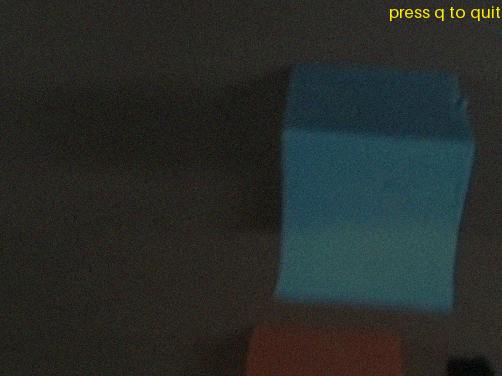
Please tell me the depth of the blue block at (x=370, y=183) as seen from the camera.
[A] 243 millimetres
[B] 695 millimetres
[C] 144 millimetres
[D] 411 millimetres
[A] 243 millimetres
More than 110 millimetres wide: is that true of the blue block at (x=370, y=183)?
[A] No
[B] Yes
[A] No
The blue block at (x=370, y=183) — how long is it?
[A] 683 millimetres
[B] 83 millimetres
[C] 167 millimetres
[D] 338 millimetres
[B] 83 millimetres
